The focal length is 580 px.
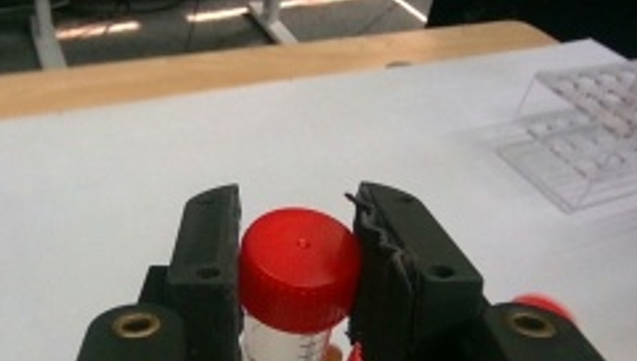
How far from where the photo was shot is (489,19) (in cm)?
166.0

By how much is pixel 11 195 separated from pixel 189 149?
4.96 inches

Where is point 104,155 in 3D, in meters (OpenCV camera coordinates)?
(-0.150, -0.018, 0.391)

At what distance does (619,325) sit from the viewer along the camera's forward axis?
0.366 m

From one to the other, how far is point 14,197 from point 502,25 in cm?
62.8

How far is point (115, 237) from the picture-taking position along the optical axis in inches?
13.15

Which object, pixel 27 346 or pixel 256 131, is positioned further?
pixel 256 131

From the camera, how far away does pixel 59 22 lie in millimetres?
1796

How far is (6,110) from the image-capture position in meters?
0.438

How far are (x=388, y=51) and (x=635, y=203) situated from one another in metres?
0.288

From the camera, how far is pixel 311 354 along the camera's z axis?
0.328ft

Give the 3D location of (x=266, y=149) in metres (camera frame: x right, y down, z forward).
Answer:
(-0.040, -0.022, 0.432)

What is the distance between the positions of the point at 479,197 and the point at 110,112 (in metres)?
0.283

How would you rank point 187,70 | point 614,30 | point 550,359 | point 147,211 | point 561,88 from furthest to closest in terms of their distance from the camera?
1. point 614,30
2. point 187,70
3. point 561,88
4. point 147,211
5. point 550,359

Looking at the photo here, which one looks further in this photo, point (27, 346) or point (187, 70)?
point (187, 70)

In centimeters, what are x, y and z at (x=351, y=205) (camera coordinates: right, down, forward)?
(2.2, 1.8, 40.5)

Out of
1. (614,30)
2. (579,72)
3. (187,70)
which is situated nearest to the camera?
(579,72)

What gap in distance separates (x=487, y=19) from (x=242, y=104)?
1343 millimetres

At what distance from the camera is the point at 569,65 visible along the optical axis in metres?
0.653

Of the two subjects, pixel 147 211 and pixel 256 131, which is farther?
pixel 256 131

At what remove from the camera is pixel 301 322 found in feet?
0.296

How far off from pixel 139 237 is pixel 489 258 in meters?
0.224

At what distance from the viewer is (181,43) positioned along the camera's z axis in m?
1.835
